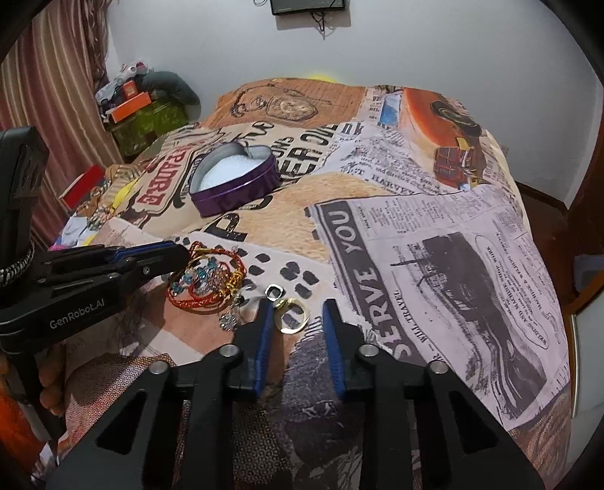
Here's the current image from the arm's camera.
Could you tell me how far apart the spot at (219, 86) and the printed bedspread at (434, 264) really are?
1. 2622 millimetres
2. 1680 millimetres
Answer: 2
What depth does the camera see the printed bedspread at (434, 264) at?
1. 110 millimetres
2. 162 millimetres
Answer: 2
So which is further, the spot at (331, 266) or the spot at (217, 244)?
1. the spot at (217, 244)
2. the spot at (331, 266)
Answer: 1
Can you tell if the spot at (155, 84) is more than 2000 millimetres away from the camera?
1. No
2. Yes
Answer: 1
